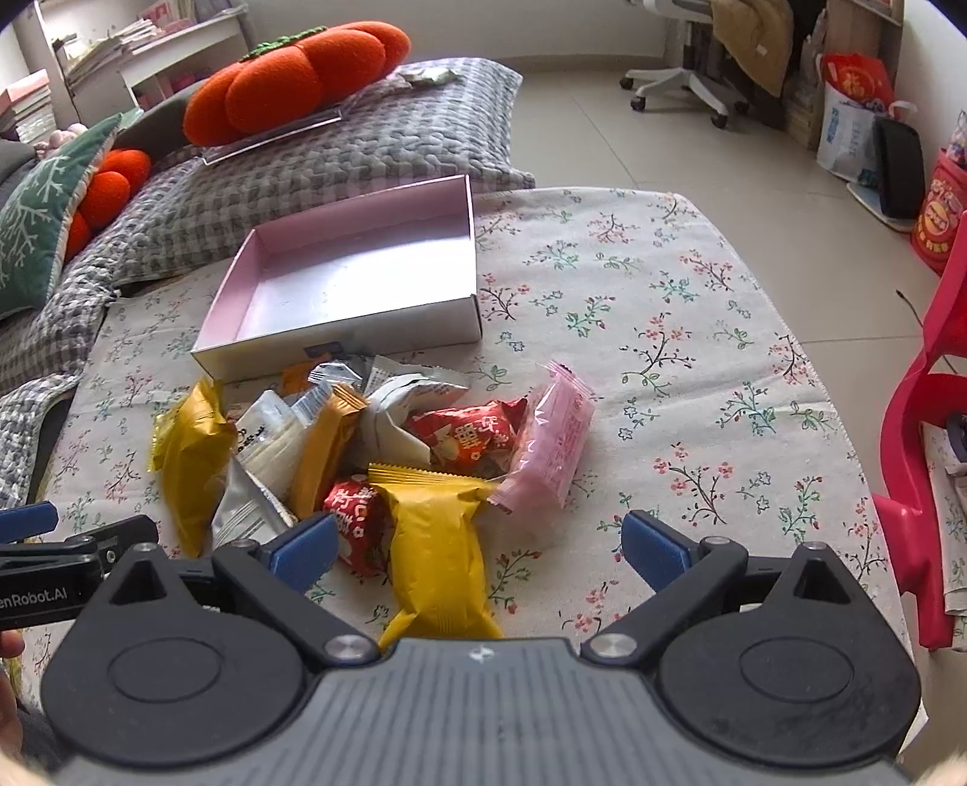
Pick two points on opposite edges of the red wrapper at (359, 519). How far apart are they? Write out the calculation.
Actual size: about 5.8 cm
Opposite edges: (345, 479), (378, 572)
Size in the image = sqrt((378 - 345)^2 + (572 - 479)^2) = 99 px
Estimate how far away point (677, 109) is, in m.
1.334
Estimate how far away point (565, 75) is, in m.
1.682
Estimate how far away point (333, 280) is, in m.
0.416
